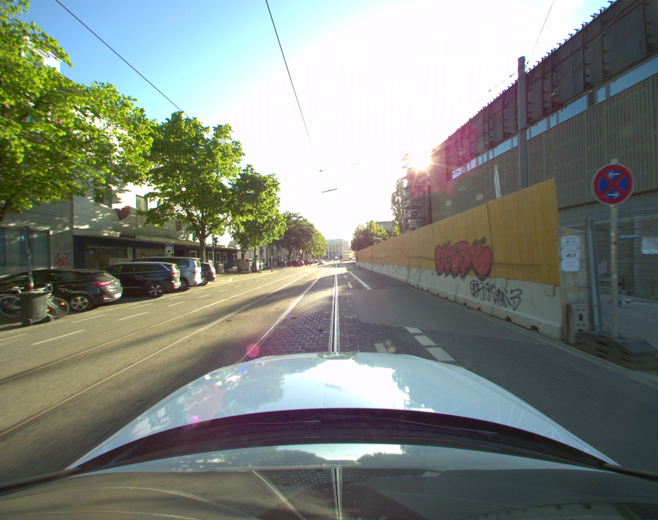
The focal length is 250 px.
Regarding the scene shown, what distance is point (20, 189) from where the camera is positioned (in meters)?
7.25

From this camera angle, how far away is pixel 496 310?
642cm

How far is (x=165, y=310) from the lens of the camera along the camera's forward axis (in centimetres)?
826

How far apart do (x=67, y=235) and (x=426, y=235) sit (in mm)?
19444

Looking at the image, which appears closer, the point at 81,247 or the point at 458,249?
the point at 458,249

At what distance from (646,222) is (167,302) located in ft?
55.9

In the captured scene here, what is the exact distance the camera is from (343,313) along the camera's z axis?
6878 mm

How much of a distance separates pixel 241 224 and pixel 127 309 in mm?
20306

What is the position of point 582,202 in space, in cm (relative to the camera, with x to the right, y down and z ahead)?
(2037, -454, 2013)

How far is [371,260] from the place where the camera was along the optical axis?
29.4 meters

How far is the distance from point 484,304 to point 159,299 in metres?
13.2

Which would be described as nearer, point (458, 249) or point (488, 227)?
point (488, 227)

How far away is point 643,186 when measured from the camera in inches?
648

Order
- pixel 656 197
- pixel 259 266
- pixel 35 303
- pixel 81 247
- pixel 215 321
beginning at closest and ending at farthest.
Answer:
pixel 215 321 → pixel 35 303 → pixel 81 247 → pixel 656 197 → pixel 259 266

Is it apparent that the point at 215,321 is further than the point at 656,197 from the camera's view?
No

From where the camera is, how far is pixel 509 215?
5.81m

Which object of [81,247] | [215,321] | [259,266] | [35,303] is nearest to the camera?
[215,321]

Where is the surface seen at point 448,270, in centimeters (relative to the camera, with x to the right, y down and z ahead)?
(439, 46, 942)

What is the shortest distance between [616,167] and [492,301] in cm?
391

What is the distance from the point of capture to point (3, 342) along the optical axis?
545cm

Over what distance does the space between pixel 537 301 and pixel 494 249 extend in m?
1.75

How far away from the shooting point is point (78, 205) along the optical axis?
47.5 feet

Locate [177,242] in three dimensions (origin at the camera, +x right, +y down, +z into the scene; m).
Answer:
(-13.31, -1.39, 21.05)
